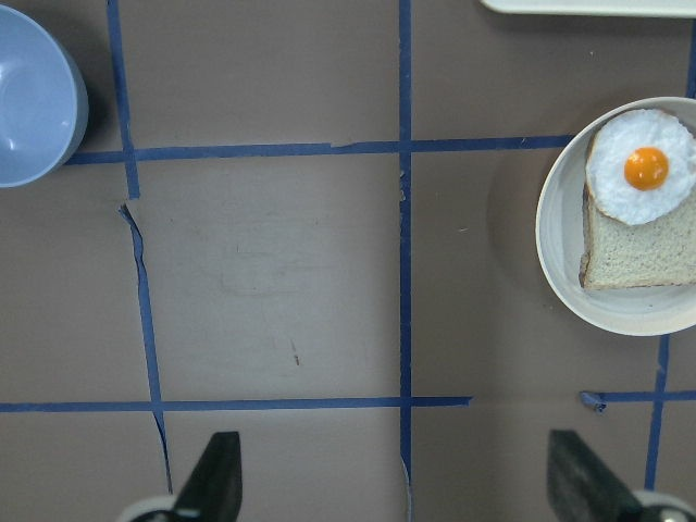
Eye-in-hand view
Suppose someone pokes the fried egg at (642, 162) so it slides right in the picture; does it go toward the centre or away from the centre of the frame?
away from the centre

Nudging the fried egg at (642, 162) sideways with fingers on its right side in the camera's view: away from the gripper or toward the gripper?
toward the gripper

